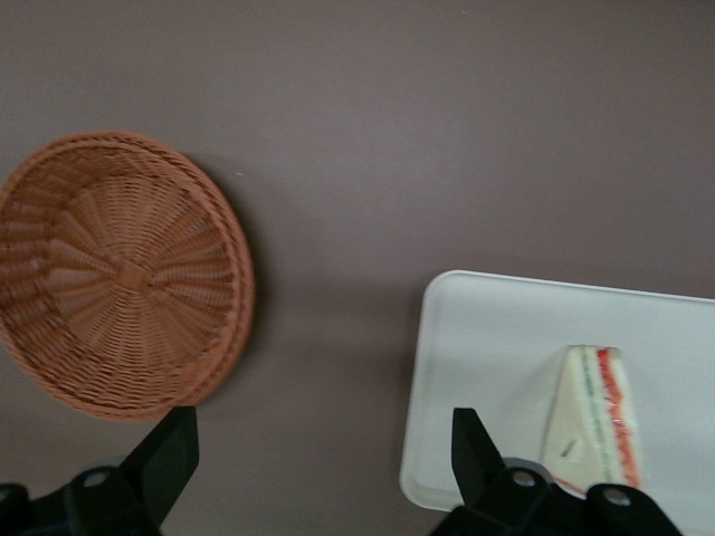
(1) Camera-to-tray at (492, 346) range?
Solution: Maybe 17.7 inches.
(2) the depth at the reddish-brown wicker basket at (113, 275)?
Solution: Approximately 18.6 inches.
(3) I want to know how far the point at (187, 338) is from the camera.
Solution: 18.5 inches.
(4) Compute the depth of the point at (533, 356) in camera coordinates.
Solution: Somewhere near 17.6 inches.
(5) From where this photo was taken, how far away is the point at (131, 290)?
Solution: Looks like 18.5 inches.
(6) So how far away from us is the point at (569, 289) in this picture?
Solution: The camera is 17.1 inches from the point at (569, 289).
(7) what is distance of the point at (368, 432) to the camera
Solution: Roughly 18.8 inches from the viewpoint.
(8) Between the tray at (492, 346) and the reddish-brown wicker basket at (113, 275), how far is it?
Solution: 16.3 inches
